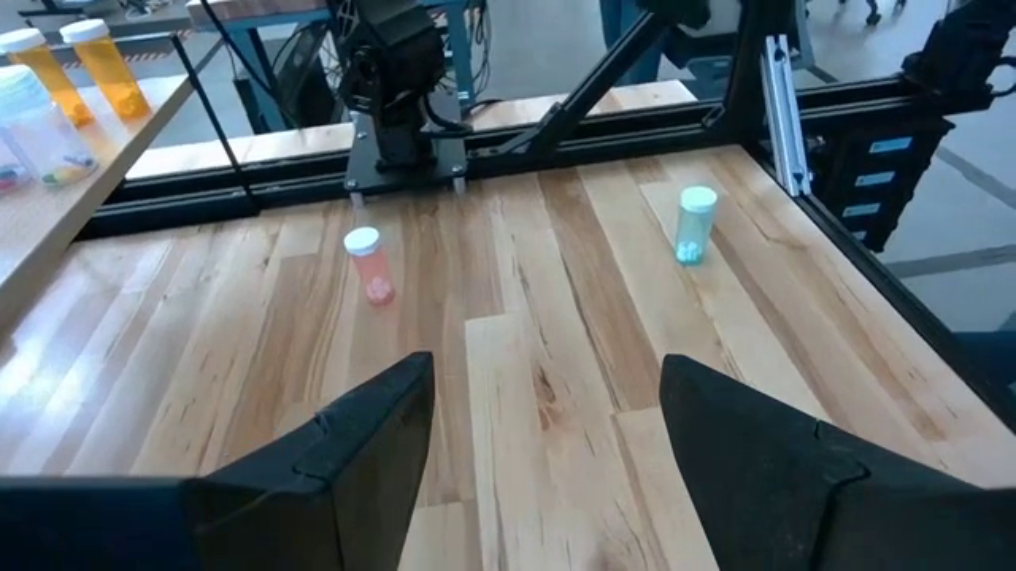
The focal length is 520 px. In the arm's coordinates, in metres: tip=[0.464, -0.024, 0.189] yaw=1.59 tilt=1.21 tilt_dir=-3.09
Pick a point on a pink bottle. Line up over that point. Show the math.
Pink bottle: at (361, 240)
Where the gripper would land: below the image
Error right in the image ≈ -0.135 m
Error up in the image ≈ 0.243 m
Image right, in the arm's axes = (cos(yaw), sin(yaw)) = (cos(1.59), sin(1.59)) = (-0.019, 1.000)
Image up, in the arm's axes = (-sin(yaw), cos(yaw)) = (-1.000, -0.019)
Move = error right × image right + error up × image up = -0.135 × (-0.019, 1.000) + 0.243 × (-1.000, -0.019) = (-0.240, -0.140) m
Target = tip + move = (0.464, -0.024) + (-0.240, -0.140) = (0.224, -0.164) m
Distance to move = √((-0.240)² + (-0.140)²) = 0.278 m
Lined up already (within 0.02 m)? 0.278 ≥ 0.02, so no
